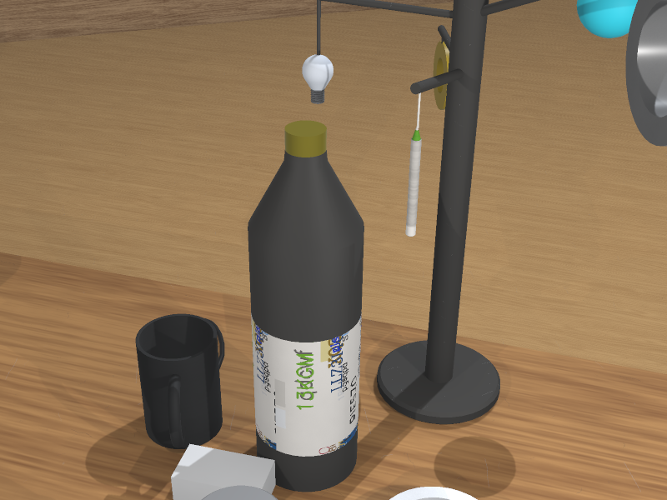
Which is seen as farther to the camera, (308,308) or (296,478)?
(296,478)

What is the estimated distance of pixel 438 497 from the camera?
2.426 ft

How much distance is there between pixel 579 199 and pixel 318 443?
2059 mm

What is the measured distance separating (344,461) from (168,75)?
293.6cm

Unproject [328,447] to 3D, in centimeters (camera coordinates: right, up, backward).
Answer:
(-0.4, -16.3, -75.7)

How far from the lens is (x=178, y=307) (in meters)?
1.014

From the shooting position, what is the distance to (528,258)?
2.363 meters

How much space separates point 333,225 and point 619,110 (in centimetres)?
282.4

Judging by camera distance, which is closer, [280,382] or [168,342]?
[280,382]

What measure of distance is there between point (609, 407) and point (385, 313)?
1.272 meters

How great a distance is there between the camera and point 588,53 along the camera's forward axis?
379.7cm

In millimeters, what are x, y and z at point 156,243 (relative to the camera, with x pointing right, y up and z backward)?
(-463, 16, -2408)

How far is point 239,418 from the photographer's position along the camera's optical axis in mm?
855

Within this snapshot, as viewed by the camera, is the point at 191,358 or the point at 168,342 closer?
the point at 191,358

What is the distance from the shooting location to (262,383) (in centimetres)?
73.9

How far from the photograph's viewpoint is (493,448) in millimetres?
824

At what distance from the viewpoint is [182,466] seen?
29.95 inches
